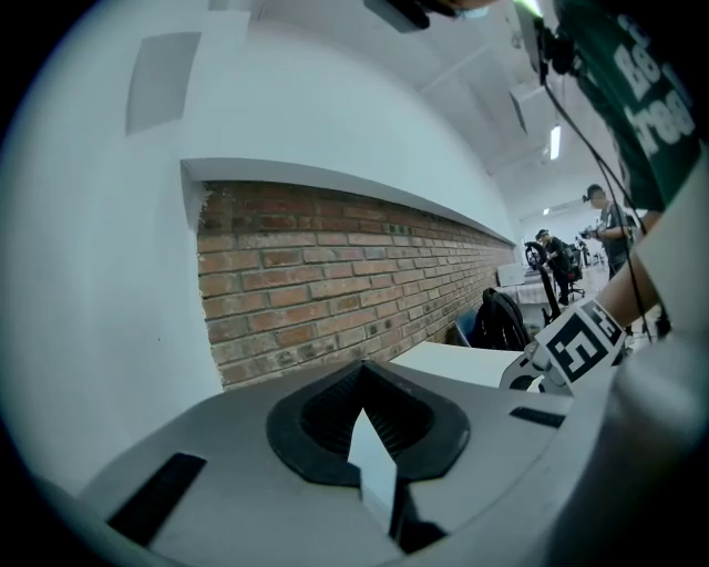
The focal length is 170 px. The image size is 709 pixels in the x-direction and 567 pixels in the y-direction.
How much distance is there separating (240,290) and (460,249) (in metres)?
1.371

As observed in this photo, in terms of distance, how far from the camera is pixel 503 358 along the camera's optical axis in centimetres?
42.4

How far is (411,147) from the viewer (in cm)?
72.9

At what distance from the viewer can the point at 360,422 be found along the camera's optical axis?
12.60 inches

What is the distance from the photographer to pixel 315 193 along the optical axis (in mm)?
559

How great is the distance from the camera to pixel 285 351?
43.6 centimetres

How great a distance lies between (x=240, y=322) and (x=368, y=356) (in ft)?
1.419

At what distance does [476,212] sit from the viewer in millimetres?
1181

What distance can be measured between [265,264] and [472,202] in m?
1.550

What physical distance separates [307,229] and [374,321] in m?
0.410

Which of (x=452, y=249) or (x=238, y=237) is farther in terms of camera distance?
(x=452, y=249)

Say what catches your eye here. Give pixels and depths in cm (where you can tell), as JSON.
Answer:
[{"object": "white wall", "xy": [100, 254]}, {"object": "brick wall", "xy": [334, 277], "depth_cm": 55.8}]

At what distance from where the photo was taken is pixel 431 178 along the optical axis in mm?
776

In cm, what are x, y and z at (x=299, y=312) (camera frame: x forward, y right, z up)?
(47.8, -17.1, -9.4)

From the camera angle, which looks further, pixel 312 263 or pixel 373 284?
pixel 373 284

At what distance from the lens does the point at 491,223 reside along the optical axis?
57.88 inches

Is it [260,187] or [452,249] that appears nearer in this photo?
[260,187]

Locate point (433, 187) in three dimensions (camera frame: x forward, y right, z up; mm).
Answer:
(770, 404, 496)
